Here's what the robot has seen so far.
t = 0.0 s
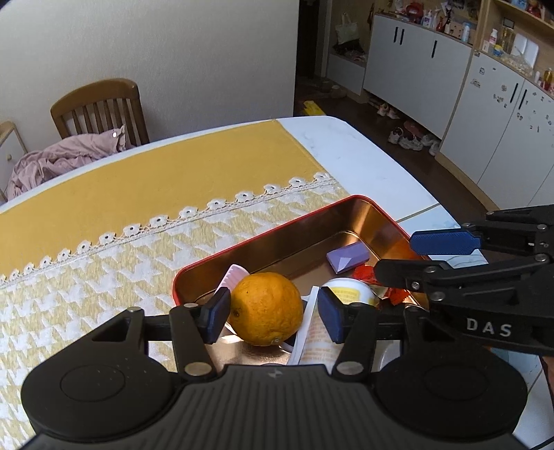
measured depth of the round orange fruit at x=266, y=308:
15.7 centimetres.
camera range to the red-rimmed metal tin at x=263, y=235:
19.6 centimetres.
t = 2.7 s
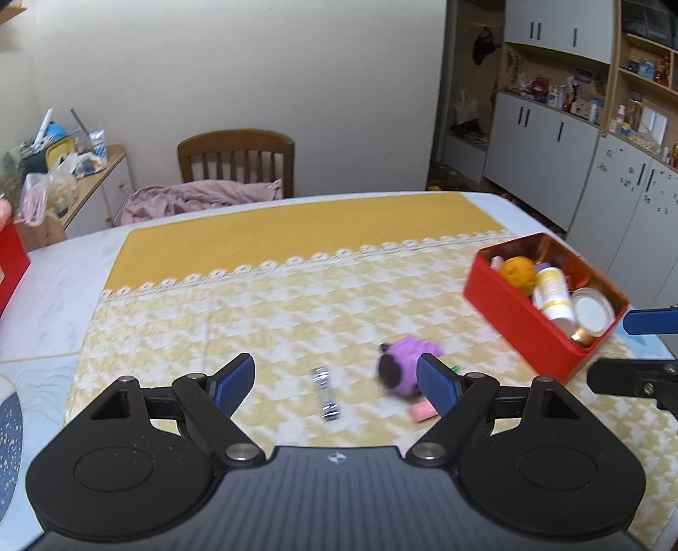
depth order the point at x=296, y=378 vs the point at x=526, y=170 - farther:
The point at x=526, y=170.
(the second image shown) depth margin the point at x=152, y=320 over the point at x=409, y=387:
7.8 centimetres.
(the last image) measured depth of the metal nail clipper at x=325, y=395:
27.2 centimetres.
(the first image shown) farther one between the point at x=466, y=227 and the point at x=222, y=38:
The point at x=222, y=38.
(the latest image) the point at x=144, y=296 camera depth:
36.1 centimetres.
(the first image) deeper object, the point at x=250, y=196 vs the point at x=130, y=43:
The point at x=130, y=43.
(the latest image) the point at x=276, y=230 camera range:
49.1 centimetres.
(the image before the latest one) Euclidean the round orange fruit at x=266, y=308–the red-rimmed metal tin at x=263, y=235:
5.9 centimetres.
